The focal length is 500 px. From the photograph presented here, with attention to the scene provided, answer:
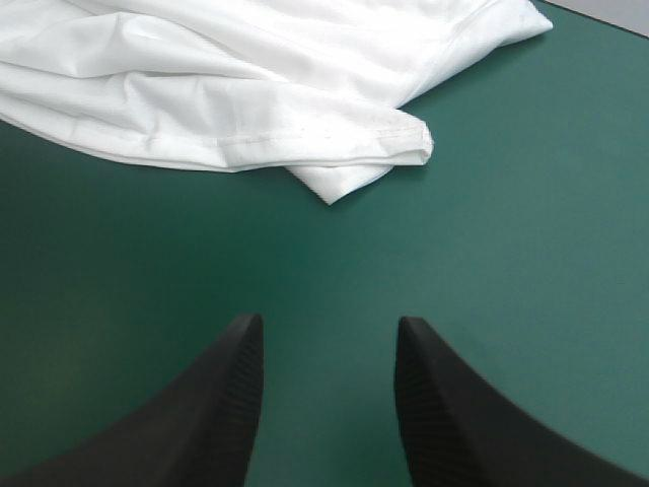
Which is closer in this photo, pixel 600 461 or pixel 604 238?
pixel 600 461

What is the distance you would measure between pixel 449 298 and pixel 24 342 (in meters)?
0.244

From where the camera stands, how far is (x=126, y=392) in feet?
0.912

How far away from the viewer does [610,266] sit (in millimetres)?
277

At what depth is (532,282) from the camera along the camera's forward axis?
278 mm

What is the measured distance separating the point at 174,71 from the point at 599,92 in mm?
275

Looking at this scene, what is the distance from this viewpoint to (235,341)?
0.102 meters

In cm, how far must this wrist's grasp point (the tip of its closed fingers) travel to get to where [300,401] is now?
15.9

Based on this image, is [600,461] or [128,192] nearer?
[600,461]

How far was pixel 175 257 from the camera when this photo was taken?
30.5cm

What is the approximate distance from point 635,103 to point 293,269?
0.769 ft

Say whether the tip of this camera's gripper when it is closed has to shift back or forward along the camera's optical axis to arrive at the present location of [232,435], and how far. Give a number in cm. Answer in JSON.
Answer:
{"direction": "back", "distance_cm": 3.1}

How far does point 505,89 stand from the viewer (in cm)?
32.9

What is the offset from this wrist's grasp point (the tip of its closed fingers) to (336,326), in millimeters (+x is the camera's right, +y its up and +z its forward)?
(6, -27, 158)

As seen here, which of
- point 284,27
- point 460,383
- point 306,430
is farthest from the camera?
point 284,27

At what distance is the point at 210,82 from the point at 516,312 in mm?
233

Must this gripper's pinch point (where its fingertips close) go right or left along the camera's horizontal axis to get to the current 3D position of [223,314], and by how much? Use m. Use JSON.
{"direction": "left", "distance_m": 0.059}

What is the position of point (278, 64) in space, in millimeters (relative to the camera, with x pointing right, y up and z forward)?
(-30, 103, 332)

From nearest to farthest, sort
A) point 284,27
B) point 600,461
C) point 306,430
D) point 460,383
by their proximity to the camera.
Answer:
point 600,461 → point 460,383 → point 306,430 → point 284,27

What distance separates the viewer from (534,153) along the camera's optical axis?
0.308 metres

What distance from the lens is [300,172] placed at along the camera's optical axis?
0.307 metres

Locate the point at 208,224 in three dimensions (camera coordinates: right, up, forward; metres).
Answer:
(-0.071, -0.003, 0.312)

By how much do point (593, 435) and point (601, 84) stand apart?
0.691ft

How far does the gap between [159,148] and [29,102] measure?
11.0 centimetres

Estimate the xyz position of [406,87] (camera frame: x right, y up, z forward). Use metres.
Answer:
(0.053, 0.085, 0.324)

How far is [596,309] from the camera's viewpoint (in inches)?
10.57
